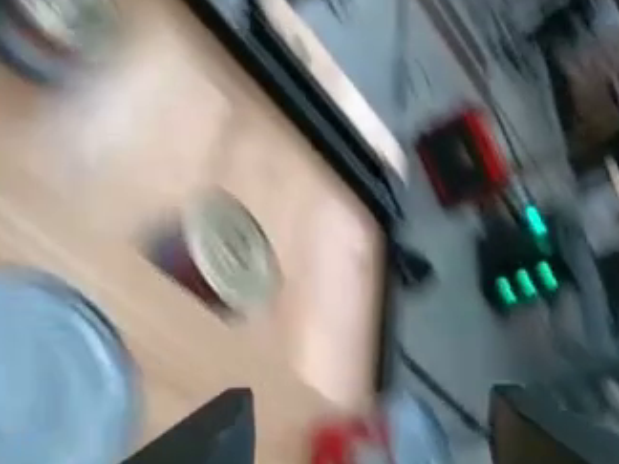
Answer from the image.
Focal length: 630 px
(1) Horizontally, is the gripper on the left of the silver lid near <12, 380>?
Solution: No
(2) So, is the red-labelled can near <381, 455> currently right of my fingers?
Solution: Yes
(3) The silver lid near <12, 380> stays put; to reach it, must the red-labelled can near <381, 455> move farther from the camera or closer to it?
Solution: Closer
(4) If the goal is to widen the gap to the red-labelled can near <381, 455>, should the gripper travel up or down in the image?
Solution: Up
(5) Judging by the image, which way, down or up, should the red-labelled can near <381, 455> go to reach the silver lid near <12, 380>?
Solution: Up
